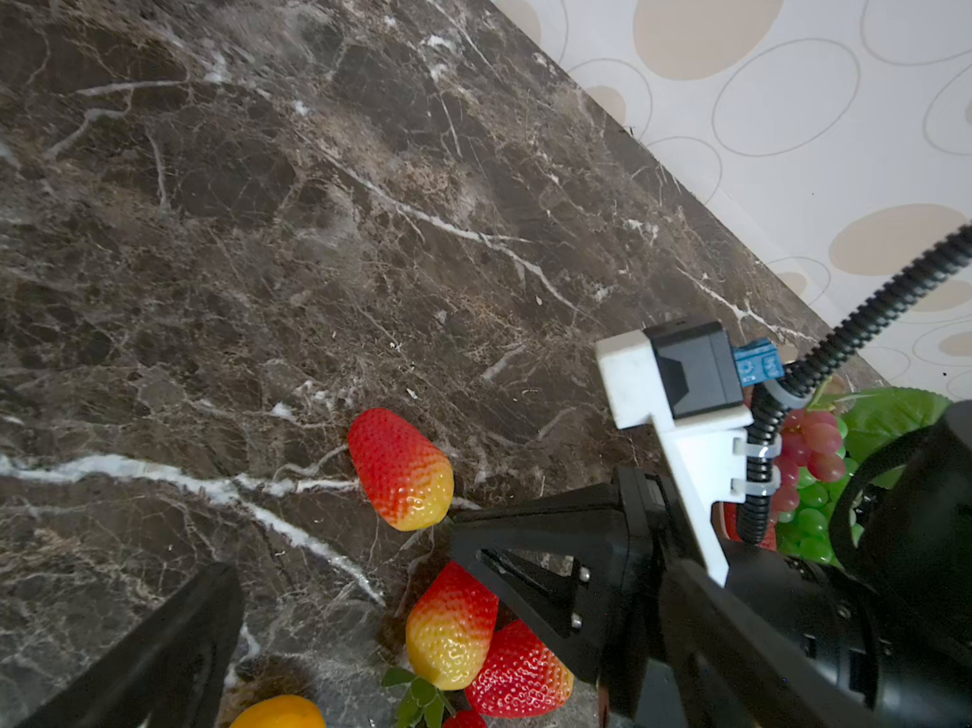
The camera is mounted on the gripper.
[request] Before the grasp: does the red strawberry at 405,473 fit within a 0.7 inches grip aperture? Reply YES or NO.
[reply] NO
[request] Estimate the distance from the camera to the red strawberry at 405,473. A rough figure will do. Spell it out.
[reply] eight inches
